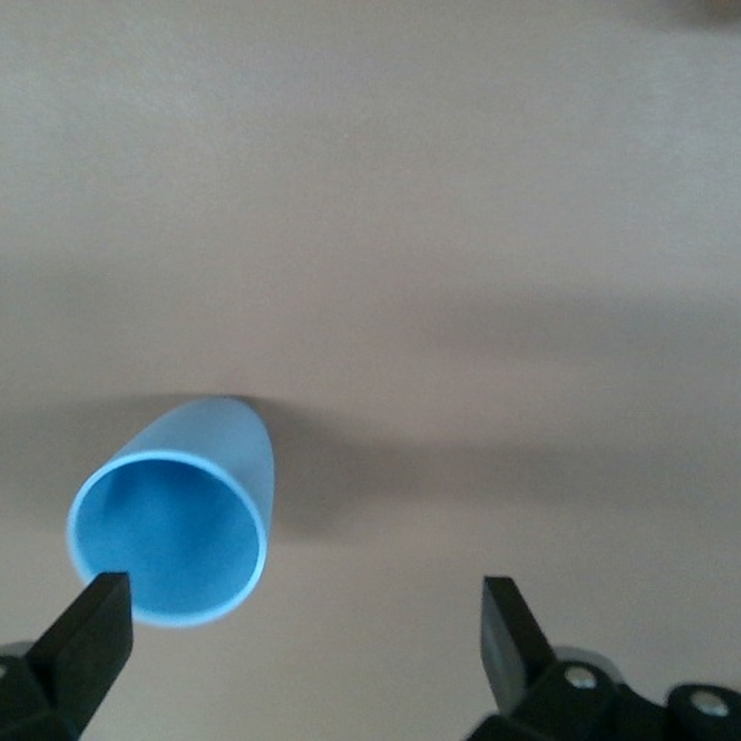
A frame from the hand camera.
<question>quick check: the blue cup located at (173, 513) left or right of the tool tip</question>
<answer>left</answer>
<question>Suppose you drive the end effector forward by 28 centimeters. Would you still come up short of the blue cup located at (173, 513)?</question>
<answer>no</answer>
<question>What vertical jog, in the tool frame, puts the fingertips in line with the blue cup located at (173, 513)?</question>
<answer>2.7 centimeters down</answer>
